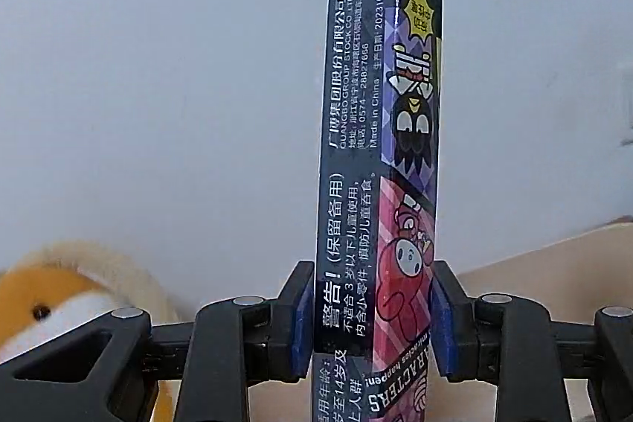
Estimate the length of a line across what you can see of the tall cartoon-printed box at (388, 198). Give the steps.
Physical size ≈ 2.7 cm
Opposite edges: (319, 196), (437, 200)
Size in the image = √((437 − 319)² + (200 − 196)²) = 118 px
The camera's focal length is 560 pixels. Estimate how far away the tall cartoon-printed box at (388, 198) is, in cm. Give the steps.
Depth = focal length × physical size / size in the image = 560 × 2.7 / 118 = 12.8 cm
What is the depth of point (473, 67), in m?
0.488
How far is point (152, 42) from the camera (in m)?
0.398
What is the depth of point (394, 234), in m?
0.120
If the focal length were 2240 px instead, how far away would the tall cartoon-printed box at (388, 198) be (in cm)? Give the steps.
Depth = focal length × physical size / size in the image = 2240 × 2.7 / 118 = 51.3 cm
